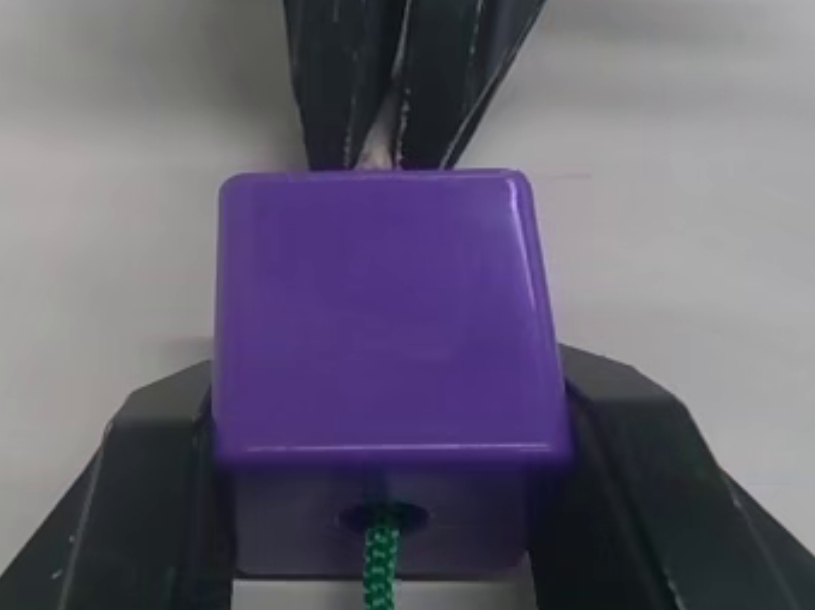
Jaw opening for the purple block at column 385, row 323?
approx. 1.1 inches
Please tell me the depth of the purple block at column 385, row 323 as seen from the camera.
approx. 3.1 inches
